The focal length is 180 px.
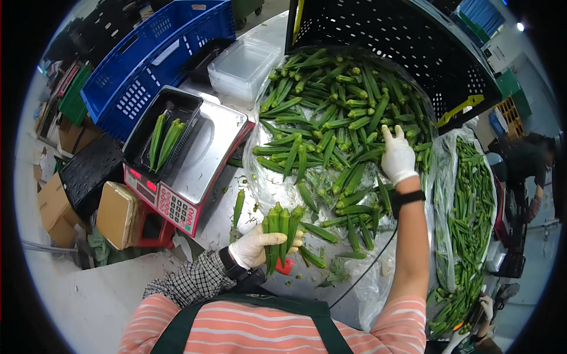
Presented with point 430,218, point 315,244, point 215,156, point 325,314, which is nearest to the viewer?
point 325,314

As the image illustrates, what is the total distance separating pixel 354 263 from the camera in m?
0.41

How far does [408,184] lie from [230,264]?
1.184ft

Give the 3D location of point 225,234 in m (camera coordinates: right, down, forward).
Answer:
(-0.159, 0.138, 0.413)

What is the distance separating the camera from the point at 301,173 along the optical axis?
1.415ft

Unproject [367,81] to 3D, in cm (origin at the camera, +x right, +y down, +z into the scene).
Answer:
(21.2, -26.5, 41.0)

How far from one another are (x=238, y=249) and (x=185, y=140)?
0.25 metres

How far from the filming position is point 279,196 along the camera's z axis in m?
0.45

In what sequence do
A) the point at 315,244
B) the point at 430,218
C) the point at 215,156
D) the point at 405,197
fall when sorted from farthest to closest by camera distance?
the point at 430,218
the point at 315,244
the point at 215,156
the point at 405,197

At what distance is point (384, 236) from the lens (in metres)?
0.45

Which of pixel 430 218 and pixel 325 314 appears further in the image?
pixel 430 218

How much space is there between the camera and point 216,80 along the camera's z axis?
0.44 meters

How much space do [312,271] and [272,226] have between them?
0.20 metres

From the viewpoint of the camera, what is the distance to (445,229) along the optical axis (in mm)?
456

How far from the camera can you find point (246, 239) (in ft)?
0.98

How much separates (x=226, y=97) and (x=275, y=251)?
461 millimetres

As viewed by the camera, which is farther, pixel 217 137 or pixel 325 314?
pixel 217 137

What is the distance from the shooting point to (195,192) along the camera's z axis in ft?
1.07

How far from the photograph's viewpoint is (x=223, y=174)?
17.46 inches

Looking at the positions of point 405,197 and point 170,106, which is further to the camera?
point 170,106

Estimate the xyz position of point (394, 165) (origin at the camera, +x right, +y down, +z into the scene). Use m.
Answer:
(0.209, -0.026, 0.317)

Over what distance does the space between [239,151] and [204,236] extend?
24.2cm

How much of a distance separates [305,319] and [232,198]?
12.74 inches
